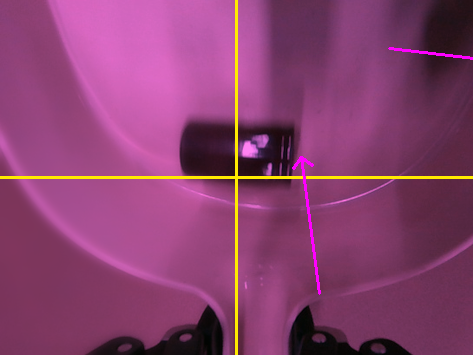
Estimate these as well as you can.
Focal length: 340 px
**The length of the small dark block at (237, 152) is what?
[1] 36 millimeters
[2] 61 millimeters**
2

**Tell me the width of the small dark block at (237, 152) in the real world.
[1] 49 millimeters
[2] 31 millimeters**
2

